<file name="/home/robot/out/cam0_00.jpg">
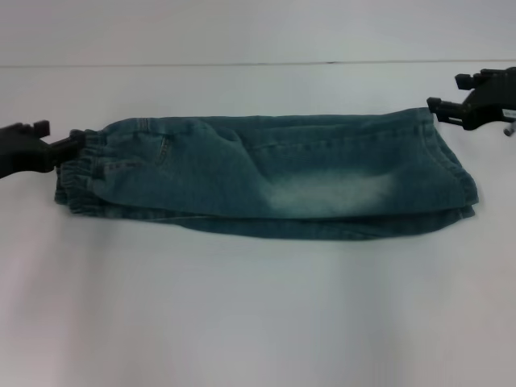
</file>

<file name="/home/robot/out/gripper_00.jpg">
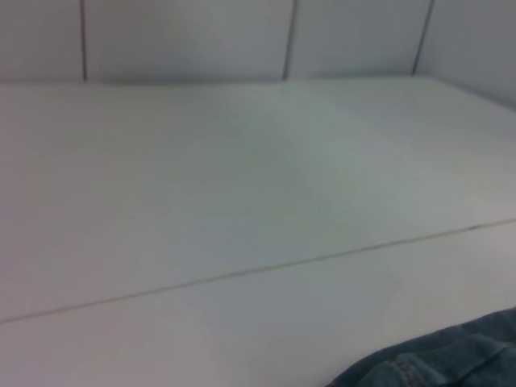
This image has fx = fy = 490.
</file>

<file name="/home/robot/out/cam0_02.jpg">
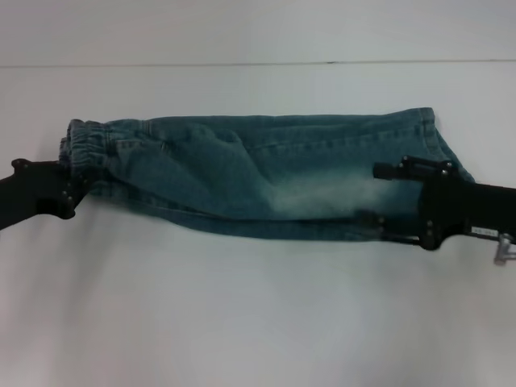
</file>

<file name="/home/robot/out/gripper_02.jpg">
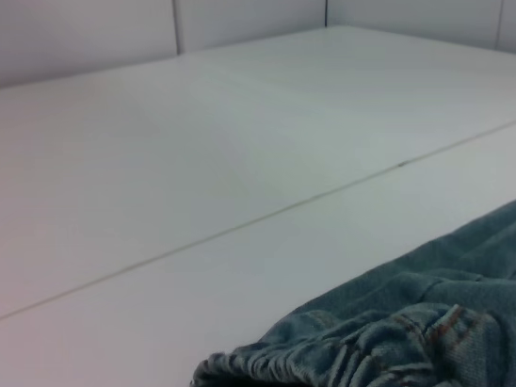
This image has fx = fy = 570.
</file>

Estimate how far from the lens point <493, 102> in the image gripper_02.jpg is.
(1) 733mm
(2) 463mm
1
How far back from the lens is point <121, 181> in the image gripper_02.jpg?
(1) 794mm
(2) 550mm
2
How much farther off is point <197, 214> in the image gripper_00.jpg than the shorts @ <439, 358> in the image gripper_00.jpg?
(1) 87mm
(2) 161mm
2
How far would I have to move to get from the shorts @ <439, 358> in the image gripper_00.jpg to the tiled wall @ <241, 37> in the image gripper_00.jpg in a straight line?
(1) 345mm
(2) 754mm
2
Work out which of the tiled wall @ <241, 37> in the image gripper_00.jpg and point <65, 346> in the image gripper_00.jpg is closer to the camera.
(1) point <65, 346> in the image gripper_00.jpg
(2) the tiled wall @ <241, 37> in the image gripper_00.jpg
1
